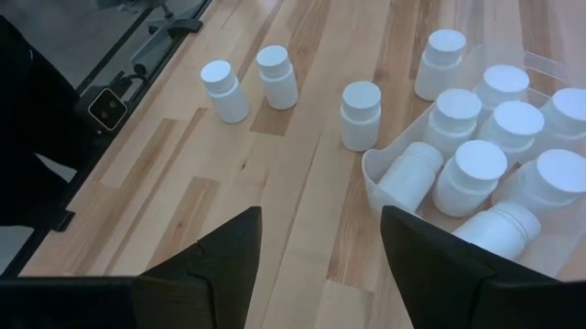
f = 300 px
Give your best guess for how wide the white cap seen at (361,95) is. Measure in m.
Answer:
About 0.034 meters.
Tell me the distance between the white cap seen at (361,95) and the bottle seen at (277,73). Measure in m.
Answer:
About 0.104 meters.
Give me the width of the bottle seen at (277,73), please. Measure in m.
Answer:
About 0.038 meters.
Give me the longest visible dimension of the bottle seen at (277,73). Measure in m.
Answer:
About 0.076 meters.
